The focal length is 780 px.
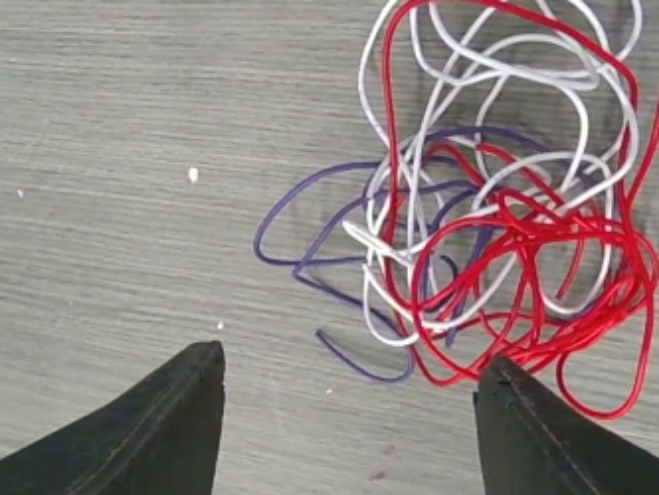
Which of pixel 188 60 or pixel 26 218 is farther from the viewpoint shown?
pixel 26 218

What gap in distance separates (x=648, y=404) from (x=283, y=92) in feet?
0.523

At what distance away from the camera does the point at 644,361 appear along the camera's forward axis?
0.730 feet

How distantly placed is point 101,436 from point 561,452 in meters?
0.057

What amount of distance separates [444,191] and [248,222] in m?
0.075

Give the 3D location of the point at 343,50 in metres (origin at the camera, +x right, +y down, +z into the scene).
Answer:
(0.004, -0.060, 0.240)

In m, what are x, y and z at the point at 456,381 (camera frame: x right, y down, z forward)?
(0.046, 0.048, 0.277)

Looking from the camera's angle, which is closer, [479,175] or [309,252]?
[479,175]

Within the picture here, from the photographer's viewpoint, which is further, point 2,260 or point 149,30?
point 2,260

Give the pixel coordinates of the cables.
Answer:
(507,224)

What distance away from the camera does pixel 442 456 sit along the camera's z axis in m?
0.294

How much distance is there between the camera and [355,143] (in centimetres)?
25.1

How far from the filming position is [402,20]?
0.230 meters

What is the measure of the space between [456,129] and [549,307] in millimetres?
70

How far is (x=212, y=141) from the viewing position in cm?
27.0

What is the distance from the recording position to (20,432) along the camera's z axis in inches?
14.86

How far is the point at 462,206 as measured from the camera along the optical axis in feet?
0.792

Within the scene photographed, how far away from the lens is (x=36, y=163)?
0.989ft
